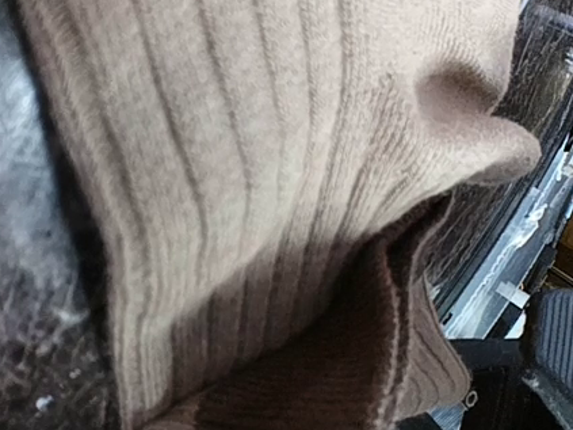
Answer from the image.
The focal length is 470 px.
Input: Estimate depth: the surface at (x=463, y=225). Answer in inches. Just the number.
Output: 6.4
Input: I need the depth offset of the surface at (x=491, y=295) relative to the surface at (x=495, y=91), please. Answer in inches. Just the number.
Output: 9.9
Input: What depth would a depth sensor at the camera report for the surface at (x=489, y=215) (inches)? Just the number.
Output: 7.6
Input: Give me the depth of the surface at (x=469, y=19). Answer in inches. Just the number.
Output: 2.9
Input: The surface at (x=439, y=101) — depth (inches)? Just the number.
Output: 3.0
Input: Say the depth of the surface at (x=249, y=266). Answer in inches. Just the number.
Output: 2.5
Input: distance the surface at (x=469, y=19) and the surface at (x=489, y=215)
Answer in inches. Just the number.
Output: 5.3
